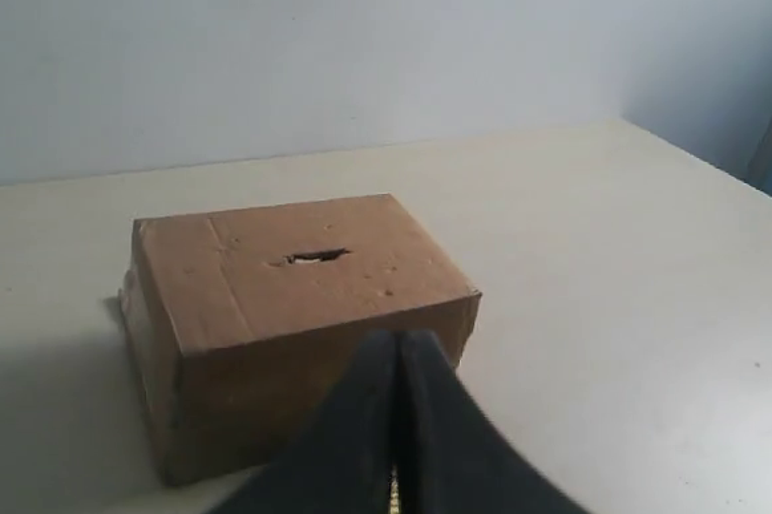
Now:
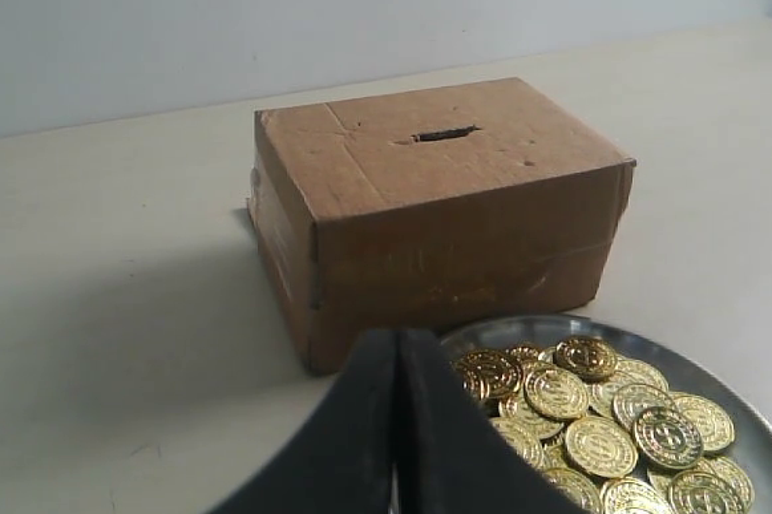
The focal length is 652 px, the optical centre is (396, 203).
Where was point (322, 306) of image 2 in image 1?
[182, 428]
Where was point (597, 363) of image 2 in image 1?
hidden
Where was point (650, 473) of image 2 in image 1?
out of view
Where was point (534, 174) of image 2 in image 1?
[392, 305]
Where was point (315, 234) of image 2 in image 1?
[180, 363]
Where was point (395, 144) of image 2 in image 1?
[269, 265]
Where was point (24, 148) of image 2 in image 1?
out of view
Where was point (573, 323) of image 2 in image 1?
hidden
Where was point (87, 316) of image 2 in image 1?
out of view
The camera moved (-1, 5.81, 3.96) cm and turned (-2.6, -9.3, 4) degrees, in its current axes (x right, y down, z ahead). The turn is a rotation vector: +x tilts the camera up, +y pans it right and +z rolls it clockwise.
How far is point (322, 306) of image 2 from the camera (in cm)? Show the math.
In image 1: (182, 428)
Lens distortion: small
With the camera's turn undone = (182, 428) rotated by (2.6, 9.3, -4) degrees = (311, 398)
Shift in y = 398 - 306 = 92 px
Pixels from centre = 398 - 203 = 195 px
Depth = (focal length × move down - pixels from centre × move ahead) / shift = (652 × 5.81 - 195 × 3.96) / 92 = (3788.12 - 772.2) / 92 = 3015.92 / 92 = 32.8 cm
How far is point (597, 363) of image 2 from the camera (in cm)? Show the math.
In image 1: hidden, so can't triangulate
Estimated depth ≈ 37.2 cm
